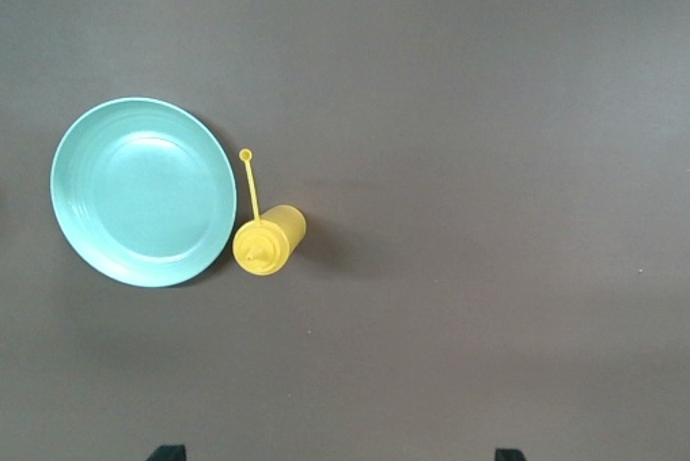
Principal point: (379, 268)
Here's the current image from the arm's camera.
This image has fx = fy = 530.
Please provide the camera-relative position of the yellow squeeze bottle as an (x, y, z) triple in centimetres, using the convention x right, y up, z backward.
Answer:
(-9.5, 2.4, -43.7)
